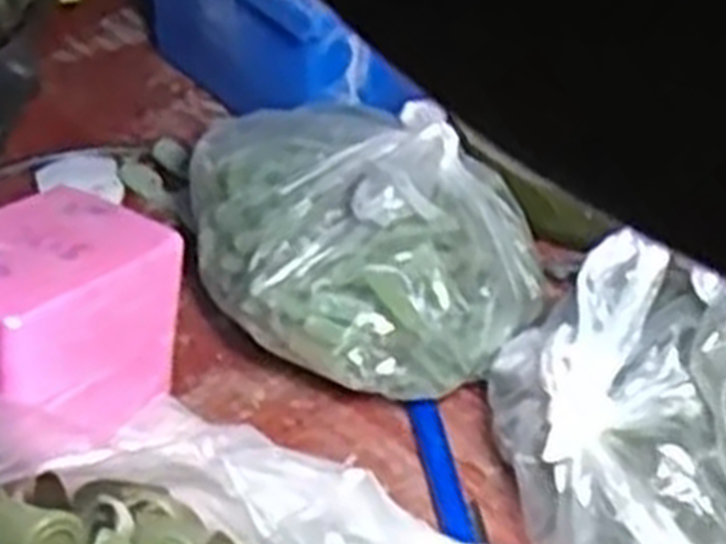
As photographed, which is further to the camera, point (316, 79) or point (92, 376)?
point (316, 79)

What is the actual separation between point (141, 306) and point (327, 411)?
3.01 inches

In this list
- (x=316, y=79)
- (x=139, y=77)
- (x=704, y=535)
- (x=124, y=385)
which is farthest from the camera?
(x=139, y=77)

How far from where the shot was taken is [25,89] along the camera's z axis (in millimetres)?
518

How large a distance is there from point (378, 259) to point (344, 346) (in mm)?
28

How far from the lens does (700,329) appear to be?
365 millimetres

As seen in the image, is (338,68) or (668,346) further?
(338,68)

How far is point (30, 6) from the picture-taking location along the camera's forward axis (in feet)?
1.86

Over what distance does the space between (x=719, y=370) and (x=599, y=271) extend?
0.04 meters

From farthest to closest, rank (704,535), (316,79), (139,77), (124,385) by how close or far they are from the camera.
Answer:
(139,77), (316,79), (124,385), (704,535)

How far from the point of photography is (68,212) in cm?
39.3

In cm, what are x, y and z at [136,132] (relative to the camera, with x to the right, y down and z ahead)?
(-8.9, -5.5, 52.7)

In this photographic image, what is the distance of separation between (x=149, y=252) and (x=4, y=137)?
144mm

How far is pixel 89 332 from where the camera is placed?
1.191ft

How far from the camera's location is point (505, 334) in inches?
16.60

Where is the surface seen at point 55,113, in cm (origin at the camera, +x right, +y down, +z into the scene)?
(-11.9, -6.2, 52.4)

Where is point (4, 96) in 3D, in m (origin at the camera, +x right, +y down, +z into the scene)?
(-0.136, -0.066, 0.511)

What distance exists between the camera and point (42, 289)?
35.4 cm

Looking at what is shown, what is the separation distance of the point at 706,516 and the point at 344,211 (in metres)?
0.14

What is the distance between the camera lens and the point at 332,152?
43.5 cm

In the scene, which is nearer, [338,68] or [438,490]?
[438,490]

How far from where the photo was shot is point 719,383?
1.145 ft
